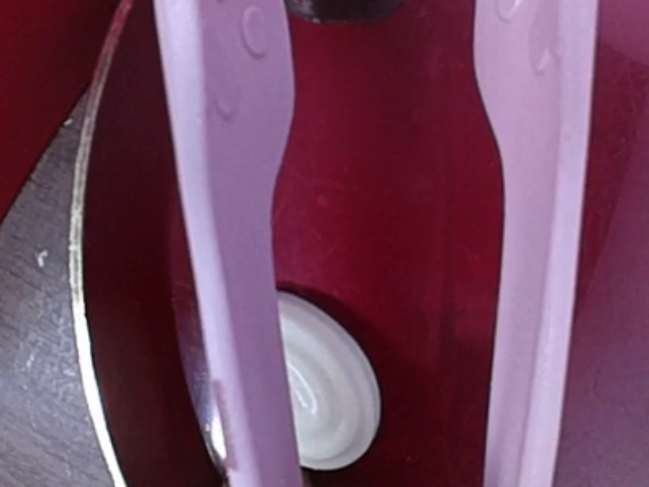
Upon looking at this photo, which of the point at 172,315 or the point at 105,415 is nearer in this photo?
the point at 105,415

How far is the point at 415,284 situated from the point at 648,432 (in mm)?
65

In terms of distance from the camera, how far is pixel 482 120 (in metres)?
0.107

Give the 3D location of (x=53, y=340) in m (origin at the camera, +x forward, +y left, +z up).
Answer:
(0.117, 0.063, -0.022)

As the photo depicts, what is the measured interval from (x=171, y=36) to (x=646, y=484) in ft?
0.431

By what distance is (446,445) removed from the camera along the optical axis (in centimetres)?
10.9

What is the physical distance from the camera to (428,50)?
10.7 centimetres

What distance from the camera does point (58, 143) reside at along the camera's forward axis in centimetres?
11.5

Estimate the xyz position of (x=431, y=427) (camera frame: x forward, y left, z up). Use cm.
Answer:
(10.9, -2.2, -3.8)

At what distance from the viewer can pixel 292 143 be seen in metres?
0.109

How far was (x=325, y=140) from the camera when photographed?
0.356ft

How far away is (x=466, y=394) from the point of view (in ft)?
0.356

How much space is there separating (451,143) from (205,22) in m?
0.060

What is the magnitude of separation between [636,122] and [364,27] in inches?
2.42

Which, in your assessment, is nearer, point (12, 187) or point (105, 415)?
point (105, 415)

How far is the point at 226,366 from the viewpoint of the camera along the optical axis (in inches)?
2.46

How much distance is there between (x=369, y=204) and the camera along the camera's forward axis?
10.8 cm

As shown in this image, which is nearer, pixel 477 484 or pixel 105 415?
pixel 105 415

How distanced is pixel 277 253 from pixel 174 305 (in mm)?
24

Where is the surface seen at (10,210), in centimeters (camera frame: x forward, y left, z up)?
(11.7, 7.4, 0.8)

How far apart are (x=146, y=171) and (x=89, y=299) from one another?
0.027 metres
